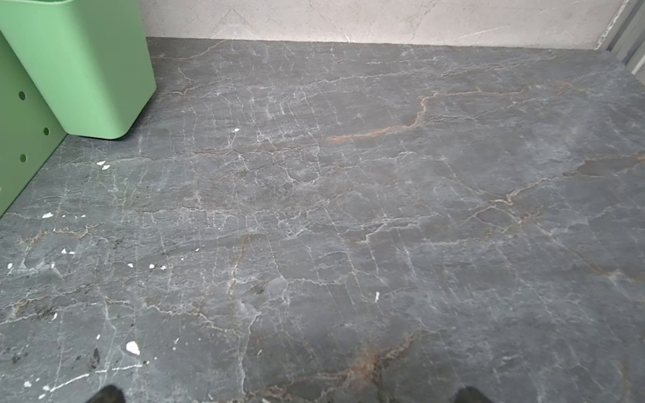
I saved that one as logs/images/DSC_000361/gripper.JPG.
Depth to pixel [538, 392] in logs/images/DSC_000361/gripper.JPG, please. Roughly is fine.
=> It's 7in away.
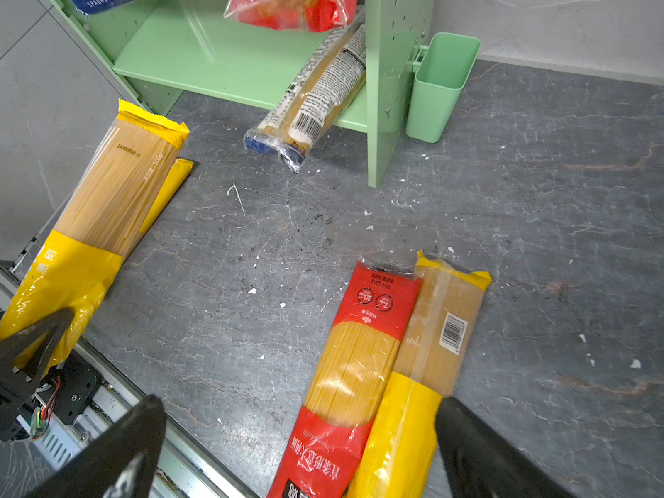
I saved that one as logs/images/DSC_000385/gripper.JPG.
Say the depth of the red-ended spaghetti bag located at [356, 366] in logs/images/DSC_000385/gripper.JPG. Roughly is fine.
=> Approximately 13in.
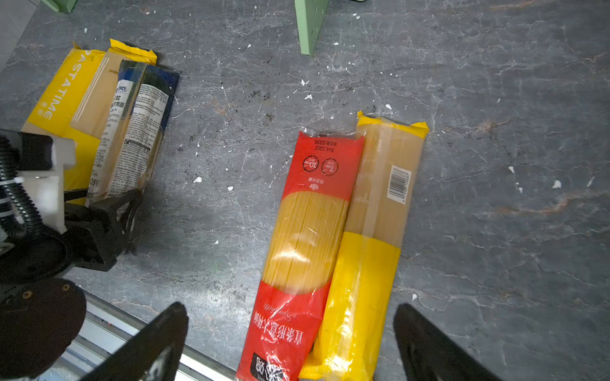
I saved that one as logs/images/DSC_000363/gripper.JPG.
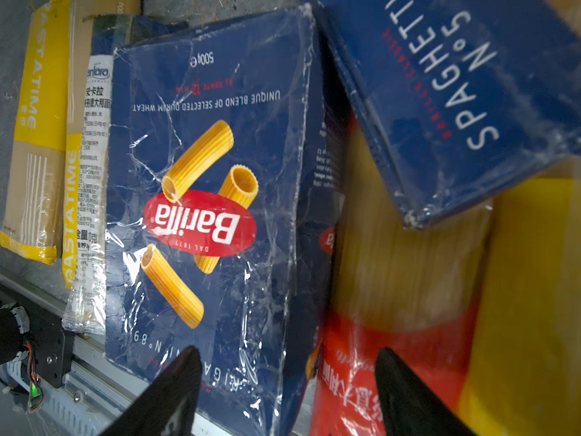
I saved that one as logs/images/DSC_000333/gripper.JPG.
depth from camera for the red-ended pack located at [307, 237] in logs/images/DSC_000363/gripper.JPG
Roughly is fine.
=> It's 10in away.
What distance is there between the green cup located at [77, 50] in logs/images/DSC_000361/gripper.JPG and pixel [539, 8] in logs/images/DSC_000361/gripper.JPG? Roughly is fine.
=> The distance is about 18in.
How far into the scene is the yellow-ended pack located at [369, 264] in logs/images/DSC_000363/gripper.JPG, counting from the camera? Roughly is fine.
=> Approximately 9in.
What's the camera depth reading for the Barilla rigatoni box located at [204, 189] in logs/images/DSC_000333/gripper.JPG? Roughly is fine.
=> Its depth is about 5in.
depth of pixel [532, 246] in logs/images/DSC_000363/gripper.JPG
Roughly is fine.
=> Pixel [532, 246] in logs/images/DSC_000363/gripper.JPG sits about 10in away.
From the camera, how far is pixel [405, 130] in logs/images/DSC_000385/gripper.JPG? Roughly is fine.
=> About 19in.
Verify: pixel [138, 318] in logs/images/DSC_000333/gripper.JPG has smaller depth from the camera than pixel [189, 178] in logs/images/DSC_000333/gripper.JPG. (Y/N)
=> N.
